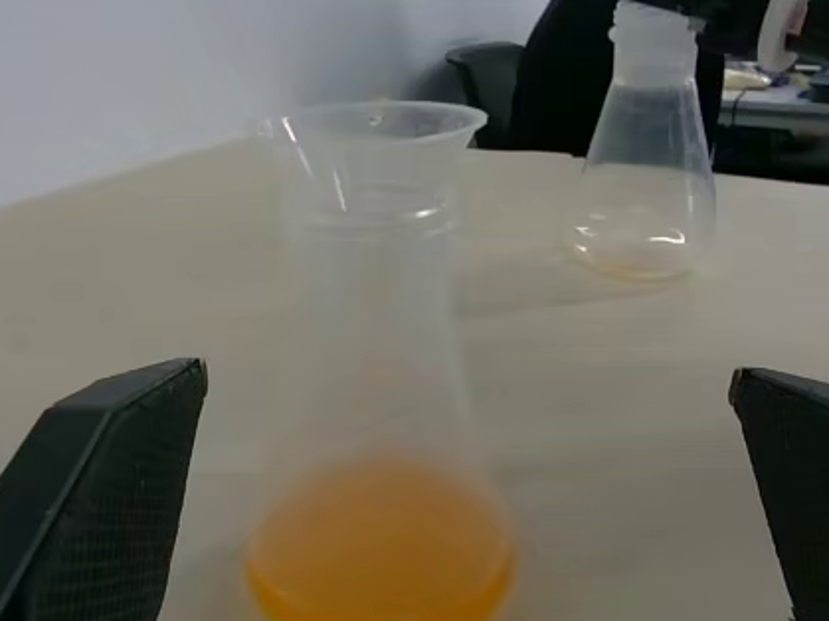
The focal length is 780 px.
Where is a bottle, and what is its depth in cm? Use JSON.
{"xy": [642, 224], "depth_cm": 47.8}
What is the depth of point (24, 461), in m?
0.067
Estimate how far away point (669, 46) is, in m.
0.448
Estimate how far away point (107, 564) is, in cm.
6.9
